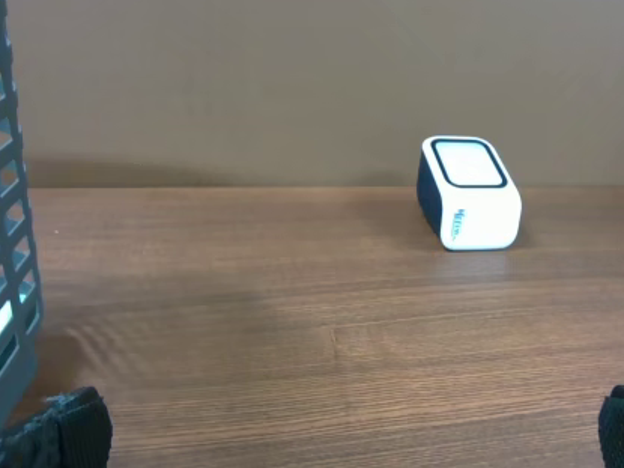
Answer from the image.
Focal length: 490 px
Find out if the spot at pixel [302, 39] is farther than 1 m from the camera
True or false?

False

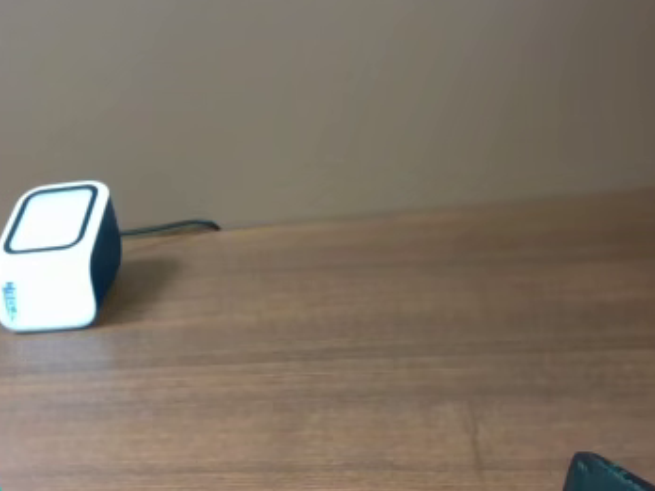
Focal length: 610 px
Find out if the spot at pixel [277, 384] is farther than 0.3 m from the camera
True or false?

True

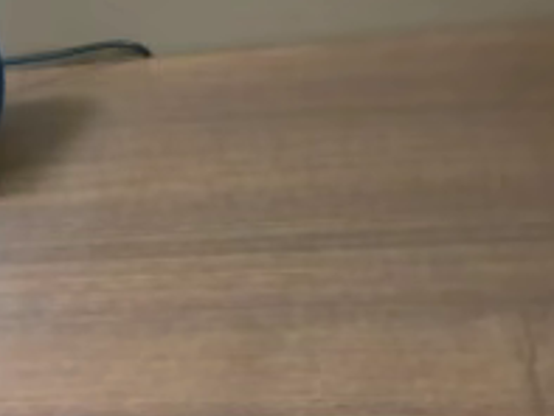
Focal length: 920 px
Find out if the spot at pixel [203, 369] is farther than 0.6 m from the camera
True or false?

False

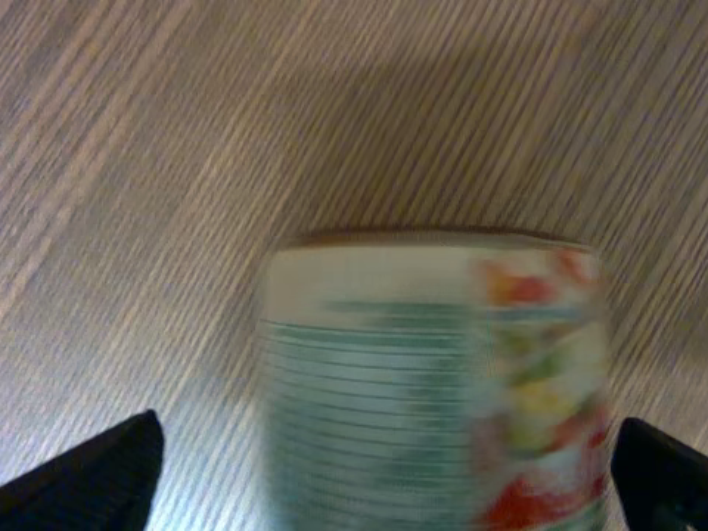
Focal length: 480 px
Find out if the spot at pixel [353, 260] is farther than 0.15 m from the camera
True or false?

False

